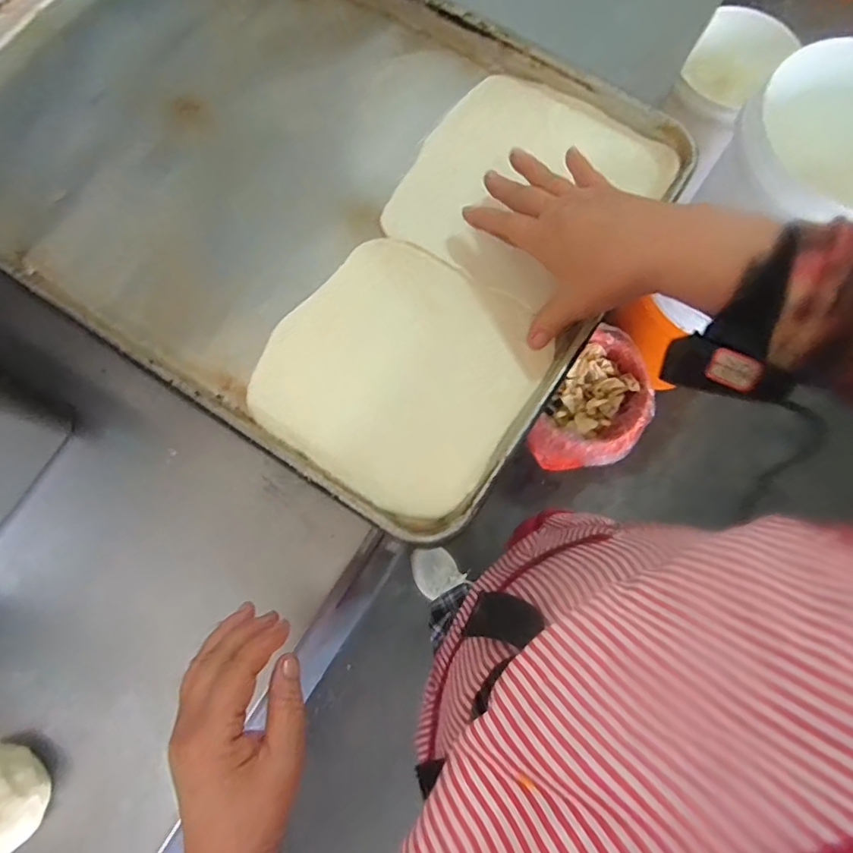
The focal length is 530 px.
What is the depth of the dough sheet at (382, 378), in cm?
39.7
